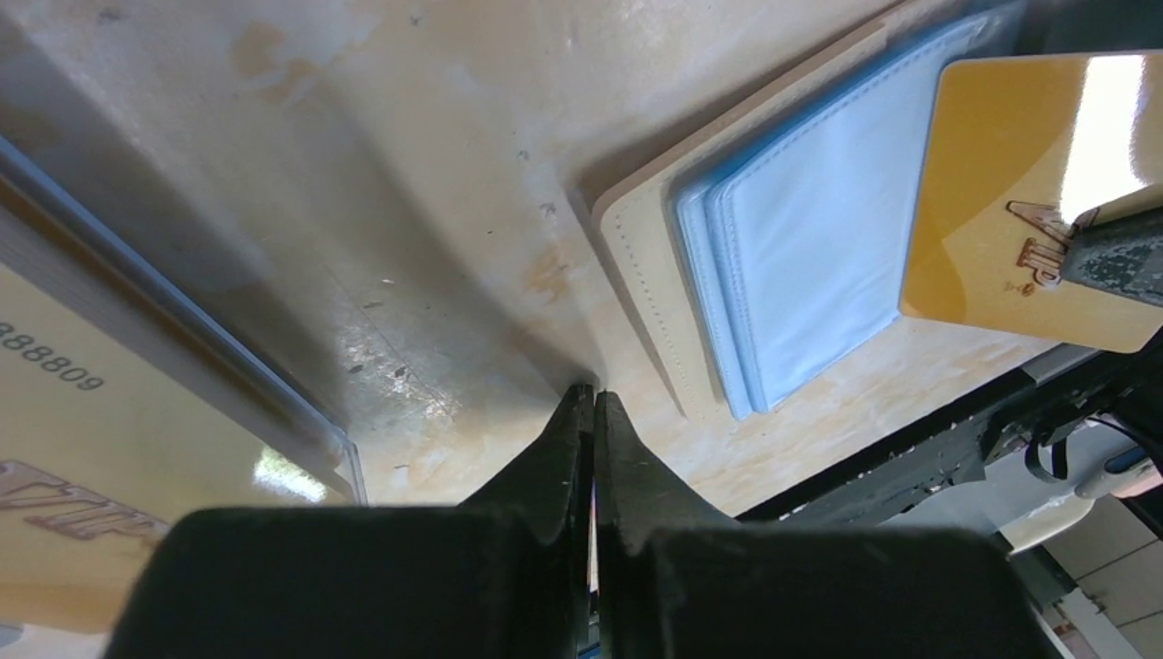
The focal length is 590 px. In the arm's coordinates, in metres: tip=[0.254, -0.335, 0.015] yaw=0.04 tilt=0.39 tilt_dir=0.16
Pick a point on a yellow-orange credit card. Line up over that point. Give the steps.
Yellow-orange credit card: at (1044, 164)
Spot straight below the gripper: (585, 394)
Gap right in the picture ≈ 0.088 m
Gap up in the picture ≈ 0.061 m
Picture right, in the arm's axes = (cos(yaw), sin(yaw)) = (cos(0.04), sin(0.04)) = (0.999, 0.040)
Picture up, in the arm's axes = (-sin(yaw), cos(yaw)) = (-0.040, 0.999)
Move = gap right · picture right + gap up · picture up = 0.088 · (0.999, 0.040) + 0.061 · (-0.040, 0.999) = (0.085, 0.064) m
Target = tip + move = (0.254, -0.335) + (0.085, 0.064) = (0.339, -0.271) m
Length of the move = √(0.085² + 0.064²) = 0.106 m
Already lined up (within 0.02 m)? 0.106 ≥ 0.02, so no
